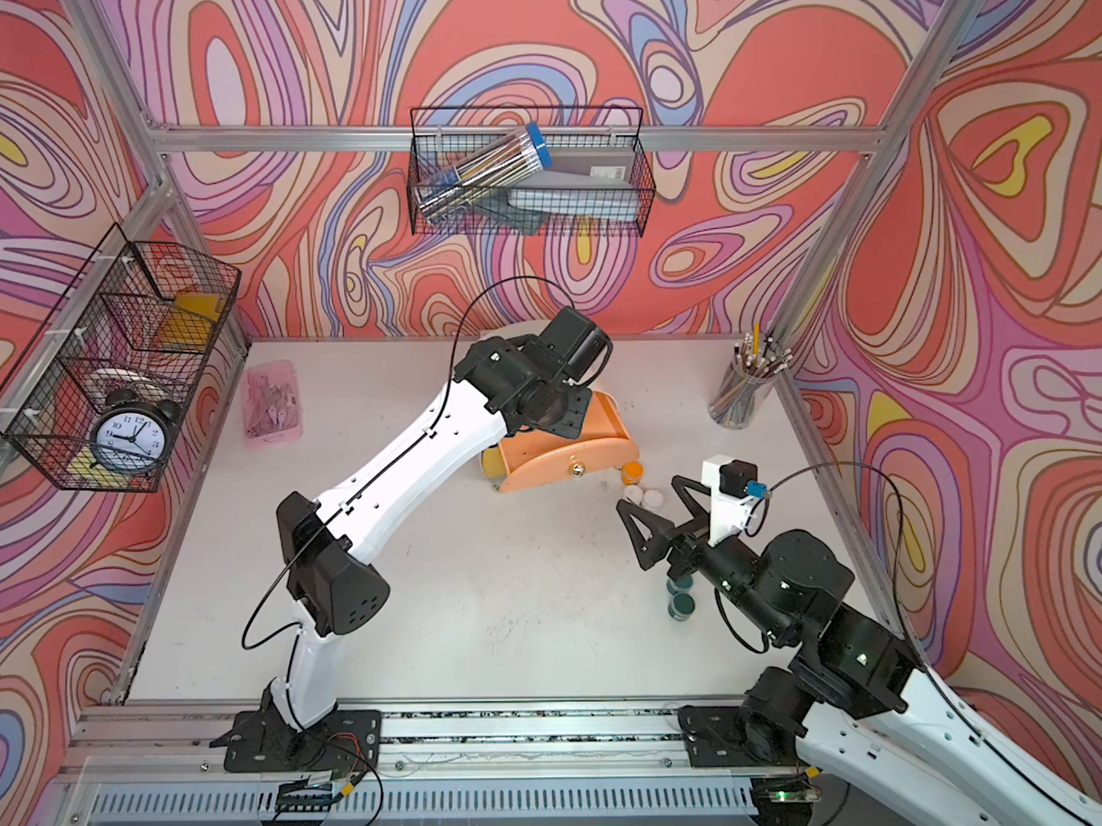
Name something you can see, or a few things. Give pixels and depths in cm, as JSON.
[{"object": "pink plastic case", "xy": [270, 406], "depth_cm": 109.1}, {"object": "pencil holder cup", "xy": [757, 360], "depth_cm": 96.9}]
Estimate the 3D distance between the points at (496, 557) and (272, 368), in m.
0.624
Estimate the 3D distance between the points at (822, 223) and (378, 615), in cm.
104.5
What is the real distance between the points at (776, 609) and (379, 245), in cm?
88.8
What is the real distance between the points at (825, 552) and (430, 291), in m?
0.862
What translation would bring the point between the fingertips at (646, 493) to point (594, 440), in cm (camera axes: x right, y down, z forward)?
-5.2, -6.0, 6.2
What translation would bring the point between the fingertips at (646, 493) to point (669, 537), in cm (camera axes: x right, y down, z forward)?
-0.5, 2.8, -10.2
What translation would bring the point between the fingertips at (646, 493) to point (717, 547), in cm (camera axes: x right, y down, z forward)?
5.0, 4.2, -9.1
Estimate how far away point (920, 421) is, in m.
0.856
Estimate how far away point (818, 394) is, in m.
1.134
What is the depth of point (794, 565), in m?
0.508
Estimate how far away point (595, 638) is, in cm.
83.6
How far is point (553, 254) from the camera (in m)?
1.116
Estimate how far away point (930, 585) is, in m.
0.846
